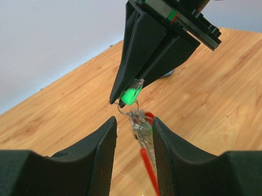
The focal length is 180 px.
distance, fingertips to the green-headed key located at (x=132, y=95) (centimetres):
2.1
